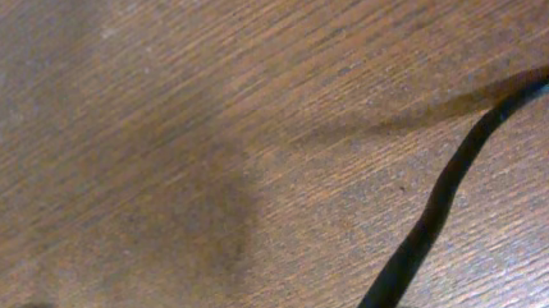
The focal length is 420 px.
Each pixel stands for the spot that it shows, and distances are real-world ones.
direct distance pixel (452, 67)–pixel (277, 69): 6 centimetres
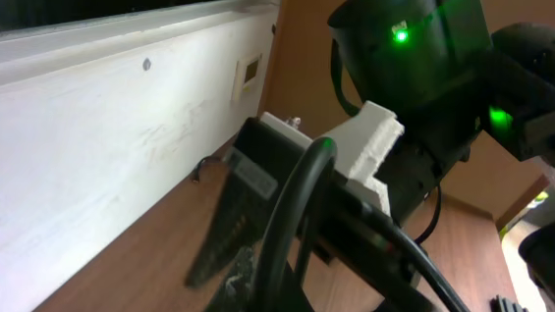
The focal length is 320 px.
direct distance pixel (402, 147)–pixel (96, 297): 55 centimetres
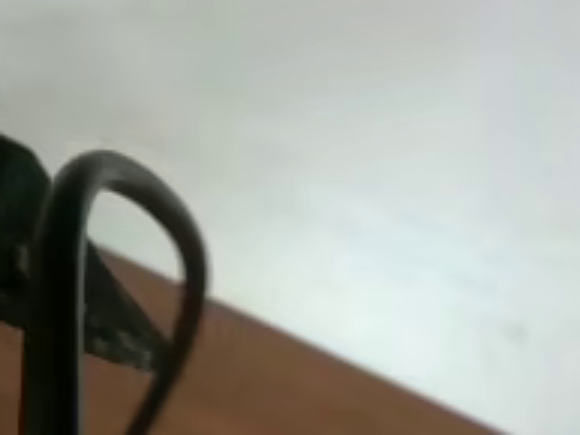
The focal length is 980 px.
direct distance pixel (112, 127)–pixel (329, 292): 18 centimetres
